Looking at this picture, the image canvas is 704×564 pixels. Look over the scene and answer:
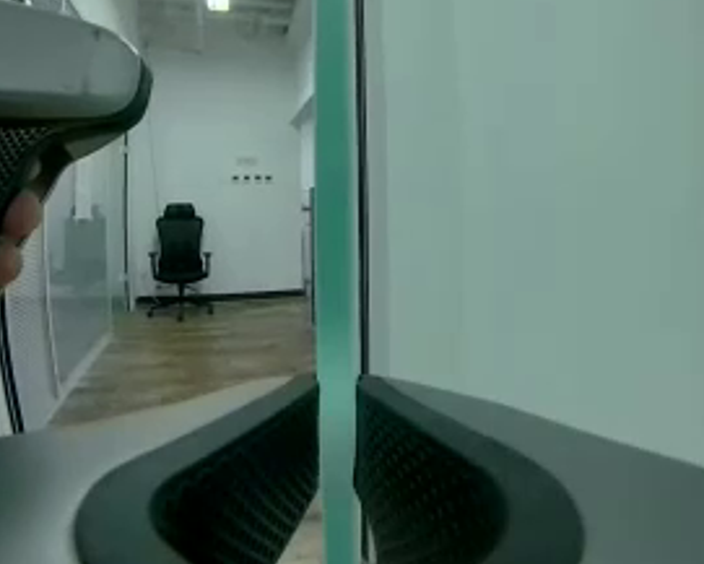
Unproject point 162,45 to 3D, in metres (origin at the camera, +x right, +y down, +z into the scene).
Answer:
(-1.915, -2.267, 3.190)

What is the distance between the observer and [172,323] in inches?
122.56

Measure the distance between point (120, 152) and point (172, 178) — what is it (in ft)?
1.85

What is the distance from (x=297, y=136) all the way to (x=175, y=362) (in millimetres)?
2564

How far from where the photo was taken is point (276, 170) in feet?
12.67

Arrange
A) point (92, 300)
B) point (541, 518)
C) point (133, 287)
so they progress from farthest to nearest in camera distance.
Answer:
point (133, 287), point (92, 300), point (541, 518)

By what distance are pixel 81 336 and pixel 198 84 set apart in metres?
2.64

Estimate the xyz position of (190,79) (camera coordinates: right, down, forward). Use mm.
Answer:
(-1625, -1956, 3374)

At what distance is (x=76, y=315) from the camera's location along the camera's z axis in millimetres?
2036

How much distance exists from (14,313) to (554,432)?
6.278 feet

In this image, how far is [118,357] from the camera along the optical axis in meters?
2.39

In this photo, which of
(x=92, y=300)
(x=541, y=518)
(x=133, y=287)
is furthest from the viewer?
(x=133, y=287)

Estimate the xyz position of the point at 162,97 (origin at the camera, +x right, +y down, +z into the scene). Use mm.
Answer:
(-1869, -1727, 3299)

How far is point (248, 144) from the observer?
370.9 centimetres

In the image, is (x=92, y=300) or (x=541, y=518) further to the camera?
(x=92, y=300)

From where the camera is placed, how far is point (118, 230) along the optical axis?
3.06 m

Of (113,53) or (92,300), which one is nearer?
(113,53)

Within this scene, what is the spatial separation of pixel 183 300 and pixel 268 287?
0.88 metres

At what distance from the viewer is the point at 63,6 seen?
1.45m

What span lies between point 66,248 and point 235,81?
2.52 metres

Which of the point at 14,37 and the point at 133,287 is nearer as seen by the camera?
the point at 14,37

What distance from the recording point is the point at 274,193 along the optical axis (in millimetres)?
3893

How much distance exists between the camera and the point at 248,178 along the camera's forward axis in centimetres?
376.5
